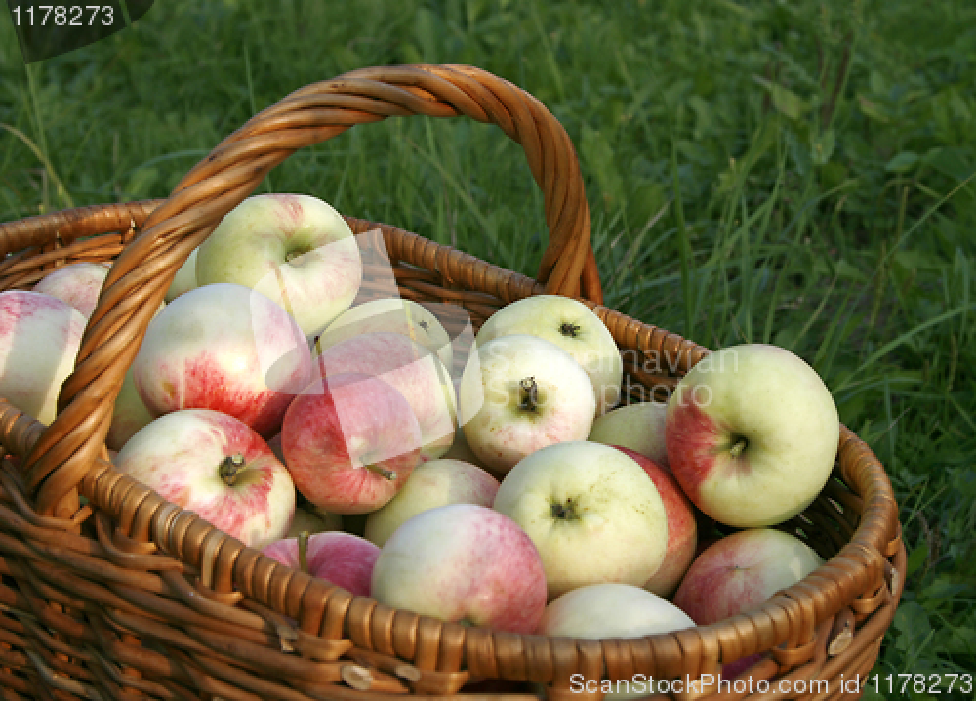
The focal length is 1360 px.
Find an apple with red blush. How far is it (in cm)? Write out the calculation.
Pixel: (463, 569)
Opposite edges: (379, 553), (545, 584)
Apparent size = √((545 - 379)² + (584 - 553)²) = 169 px
True size ≈ 6.0 cm
Distance from the camera = focal length · true size / apparent size = 1360 · 6.0 / 169 = 48.3 cm
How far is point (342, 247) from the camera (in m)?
0.687
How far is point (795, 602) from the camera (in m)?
0.466
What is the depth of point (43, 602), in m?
0.511
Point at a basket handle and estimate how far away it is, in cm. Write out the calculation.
Pixel: (244, 178)
Opposite edges: (26, 467), (529, 96)
Apparent size = √((529 - 26)² + (467 - 96)²) = 625 px
True size ≈ 22.9 cm
Distance from the camera = focal length · true size / apparent size = 1360 · 22.9 / 625 = 49.8 cm
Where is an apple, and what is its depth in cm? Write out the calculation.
Pixel: (752, 434)
Opposite edges: (750, 526), (752, 344)
Apparent size = √((752 - 750)² + (526 - 344)²) = 182 px
True size ≈ 7.6 cm
Distance from the camera = focal length · true size / apparent size = 1360 · 7.6 / 182 = 56.8 cm
